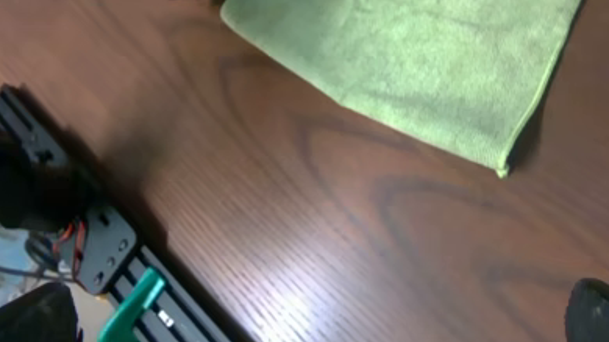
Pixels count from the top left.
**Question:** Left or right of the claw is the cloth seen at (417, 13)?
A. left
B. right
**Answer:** B

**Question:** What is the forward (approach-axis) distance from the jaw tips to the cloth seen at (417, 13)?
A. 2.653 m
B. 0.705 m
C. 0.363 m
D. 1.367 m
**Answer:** C

